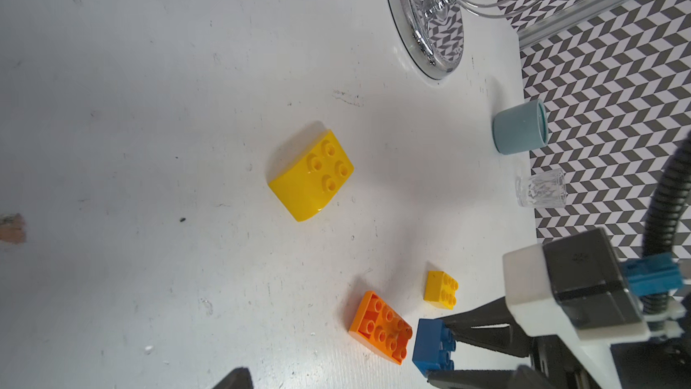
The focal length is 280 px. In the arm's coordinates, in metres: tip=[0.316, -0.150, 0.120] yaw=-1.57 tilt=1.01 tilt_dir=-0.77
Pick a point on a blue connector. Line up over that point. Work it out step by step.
Blue connector: pixel (651, 273)
Spot straight below the gripper: (235, 328)
Gap right in the image ~ 0.089 m
Gap up in the image ~ 0.030 m
Image right, in the arm's axes = (cos(yaw), sin(yaw)) = (cos(-1.57), sin(-1.57)) = (0.001, -1.000)
Image up, in the arm's axes = (-sin(yaw), cos(yaw)) = (1.000, 0.001)
Move = gap right * image right + gap up * image up = 0.089 * (0.001, -1.000) + 0.030 * (1.000, 0.001) = (0.030, -0.089) m
Goal = tip + move = (0.316, -0.150) + (0.030, -0.089) = (0.346, -0.239) m
Distance to move = sqrt(0.030**2 + (-0.089)**2) = 0.094 m
Already lined up (within 0.02 m)? 0.094 >= 0.02, so no
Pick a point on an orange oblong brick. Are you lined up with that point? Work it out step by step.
Orange oblong brick: pixel (383, 332)
Spot straight below the gripper: (235, 328)
Gap right in the image ~ 0.111 m
Gap up in the image ~ -0.015 m
Image right, in the arm's axes = (cos(yaw), sin(yaw)) = (cos(-1.57), sin(-1.57)) = (0.001, -1.000)
Image up, in the arm's axes = (-sin(yaw), cos(yaw)) = (1.000, 0.001)
Move = gap right * image right + gap up * image up = 0.111 * (0.001, -1.000) + (-0.015) * (1.000, 0.001) = (-0.015, -0.111) m
Goal = tip + move = (0.316, -0.150) + (-0.015, -0.111) = (0.301, -0.261) m
Distance to move = sqrt((-0.015)**2 + (-0.111)**2) = 0.112 m
Lined up (within 0.02 m)? 0.112 >= 0.02, so no
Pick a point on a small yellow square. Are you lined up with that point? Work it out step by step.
Small yellow square: pixel (441, 285)
Spot straight below the gripper: (235, 328)
Gap right in the image ~ 0.207 m
Gap up in the image ~ 0.015 m
Image right, in the arm's axes = (cos(yaw), sin(yaw)) = (cos(-1.57), sin(-1.57)) = (0.001, -1.000)
Image up, in the arm's axes = (-sin(yaw), cos(yaw)) = (1.000, 0.001)
Move = gap right * image right + gap up * image up = 0.207 * (0.001, -1.000) + 0.015 * (1.000, 0.001) = (0.015, -0.207) m
Goal = tip + move = (0.316, -0.150) + (0.015, -0.207) = (0.331, -0.357) m
Distance to move = sqrt(0.015**2 + (-0.207)**2) = 0.208 m
Lined up (within 0.02 m)? 0.208 >= 0.02, so no
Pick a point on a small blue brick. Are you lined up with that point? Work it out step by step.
Small blue brick: pixel (435, 344)
Spot straight below the gripper: (235, 328)
Gap right in the image ~ 0.129 m
Gap up in the image ~ -0.021 m
Image right, in the arm's axes = (cos(yaw), sin(yaw)) = (cos(-1.57), sin(-1.57)) = (0.001, -1.000)
Image up, in the arm's axes = (-sin(yaw), cos(yaw)) = (1.000, 0.001)
Move = gap right * image right + gap up * image up = 0.129 * (0.001, -1.000) + (-0.021) * (1.000, 0.001) = (-0.021, -0.129) m
Goal = tip + move = (0.316, -0.150) + (-0.021, -0.129) = (0.295, -0.279) m
Distance to move = sqrt((-0.021)**2 + (-0.129)**2) = 0.131 m
Lined up (within 0.02 m)? 0.131 >= 0.02, so no
